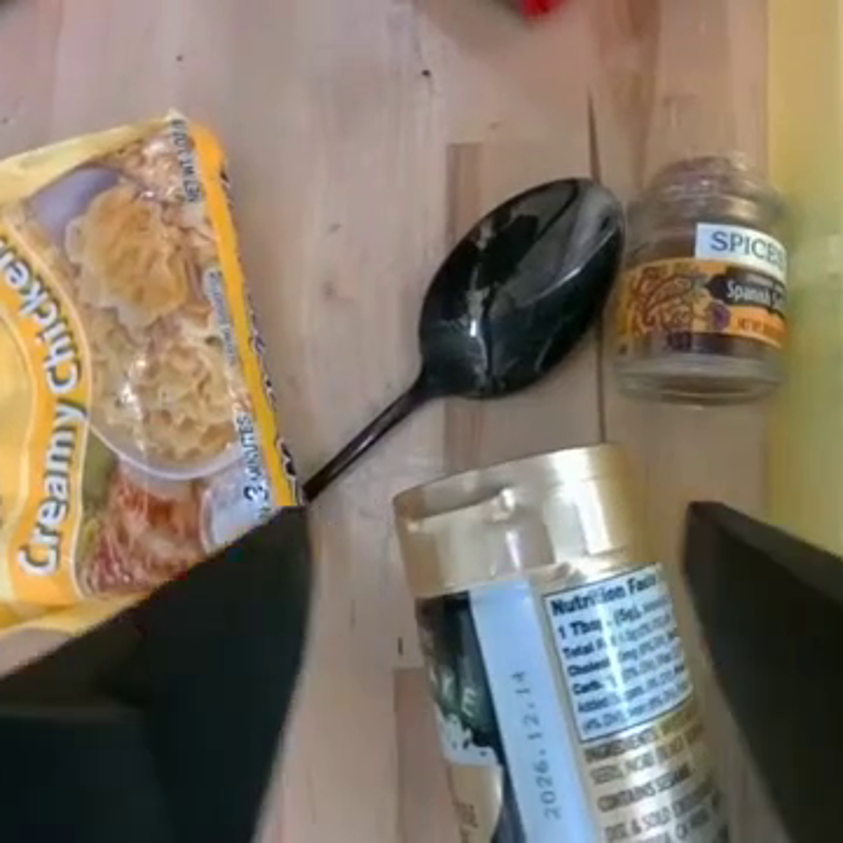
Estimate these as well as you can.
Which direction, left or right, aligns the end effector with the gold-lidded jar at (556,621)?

Right.

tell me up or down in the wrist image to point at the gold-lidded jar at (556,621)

Down.

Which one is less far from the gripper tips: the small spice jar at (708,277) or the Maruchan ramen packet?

The small spice jar.

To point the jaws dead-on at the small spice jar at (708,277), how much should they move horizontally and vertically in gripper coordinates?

52mm to the right, 23mm up.

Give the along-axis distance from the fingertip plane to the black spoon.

About 106mm.

